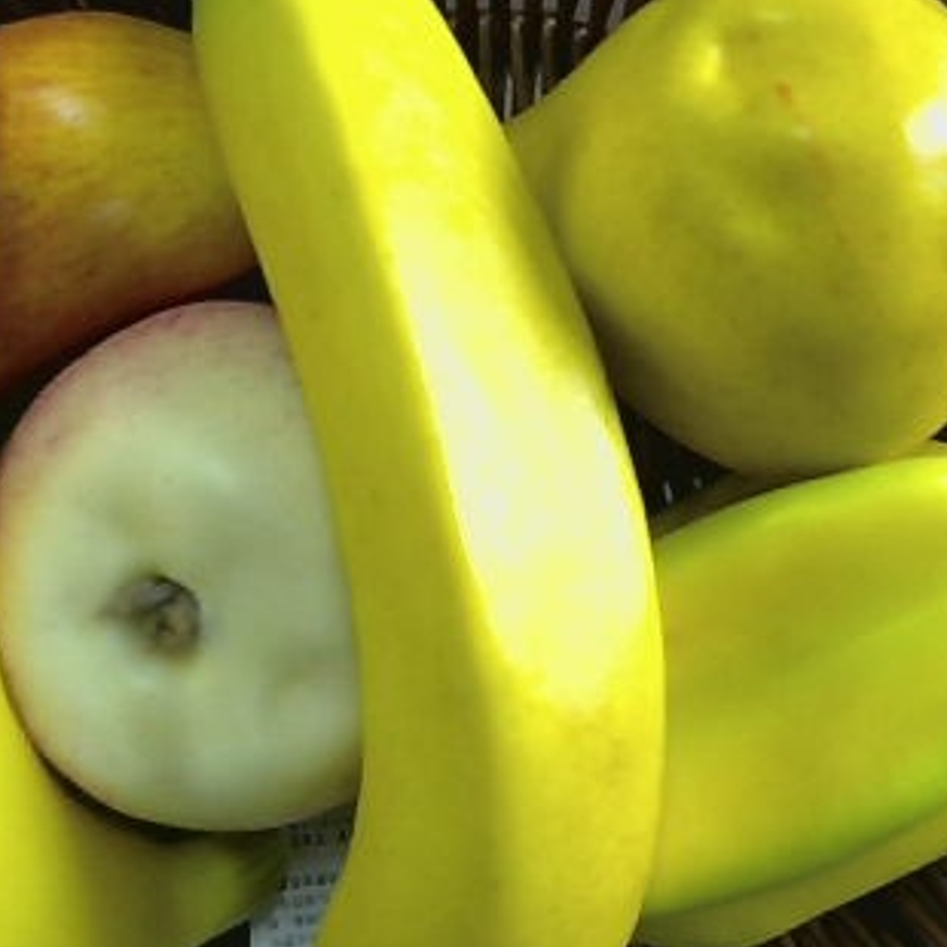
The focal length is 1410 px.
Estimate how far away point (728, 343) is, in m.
0.187
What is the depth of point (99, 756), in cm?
19.8
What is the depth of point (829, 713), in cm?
19.4
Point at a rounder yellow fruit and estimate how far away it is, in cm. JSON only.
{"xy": [762, 172], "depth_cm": 17.9}
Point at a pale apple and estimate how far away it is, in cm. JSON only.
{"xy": [160, 548], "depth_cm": 19.5}
